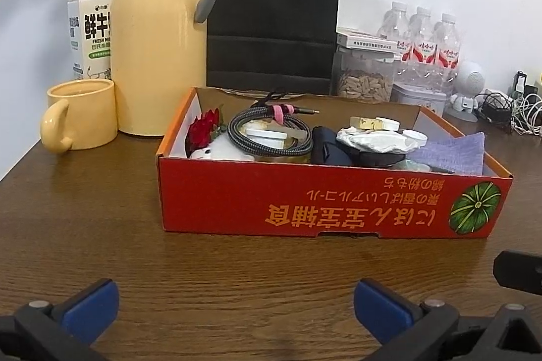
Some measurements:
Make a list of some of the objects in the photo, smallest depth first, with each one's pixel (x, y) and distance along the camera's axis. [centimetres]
- red cardboard box: [196, 196]; 29.5 cm
- purple cloth: [464, 155]; 34.0 cm
- coiled black cable: [303, 147]; 35.9 cm
- yellow mug: [80, 114]; 44.1 cm
- clear plastic jar: [363, 75]; 61.2 cm
- plastic water bottle: [447, 37]; 66.2 cm
- plastic water bottle: [395, 26]; 66.3 cm
- plastic water bottle: [420, 71]; 68.2 cm

